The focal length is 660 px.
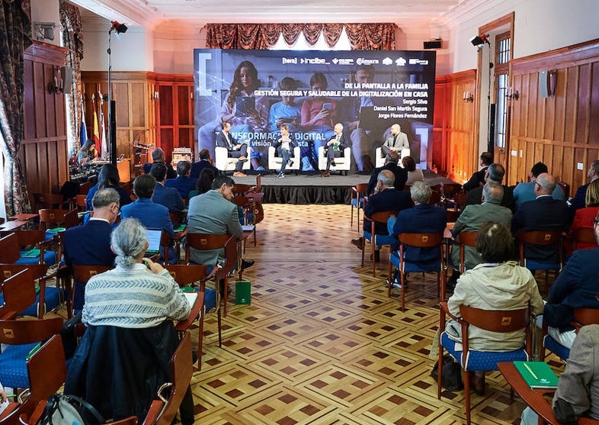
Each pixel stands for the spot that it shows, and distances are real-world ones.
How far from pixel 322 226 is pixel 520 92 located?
14.4 feet

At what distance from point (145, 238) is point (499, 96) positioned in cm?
1182

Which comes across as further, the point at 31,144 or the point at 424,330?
the point at 31,144

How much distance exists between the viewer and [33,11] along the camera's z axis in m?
9.13

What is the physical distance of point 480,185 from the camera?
9205 mm

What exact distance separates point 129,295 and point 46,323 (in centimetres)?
56

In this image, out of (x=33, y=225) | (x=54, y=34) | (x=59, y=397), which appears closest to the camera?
(x=59, y=397)

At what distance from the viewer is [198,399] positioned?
448cm

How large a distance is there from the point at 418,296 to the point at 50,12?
6.85 meters

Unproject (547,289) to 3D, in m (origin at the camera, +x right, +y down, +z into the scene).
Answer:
(2.73, 0.85, 7.36)

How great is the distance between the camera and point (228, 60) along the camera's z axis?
15552 mm

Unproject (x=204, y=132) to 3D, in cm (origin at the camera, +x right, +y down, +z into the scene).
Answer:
(-226, -189, 1564)

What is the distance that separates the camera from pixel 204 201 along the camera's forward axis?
245 inches

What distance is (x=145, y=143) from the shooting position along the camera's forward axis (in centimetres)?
1695

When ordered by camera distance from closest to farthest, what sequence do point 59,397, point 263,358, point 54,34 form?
1. point 59,397
2. point 263,358
3. point 54,34

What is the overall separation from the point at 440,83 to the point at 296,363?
1396cm

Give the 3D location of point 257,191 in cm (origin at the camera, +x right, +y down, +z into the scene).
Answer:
(-64, -31, 1007)

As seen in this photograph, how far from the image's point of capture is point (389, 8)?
15.9 meters

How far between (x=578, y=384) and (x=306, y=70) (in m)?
13.9

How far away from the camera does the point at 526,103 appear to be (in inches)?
471

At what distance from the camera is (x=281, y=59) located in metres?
15.7

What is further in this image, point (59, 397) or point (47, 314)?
point (47, 314)

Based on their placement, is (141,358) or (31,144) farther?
(31,144)
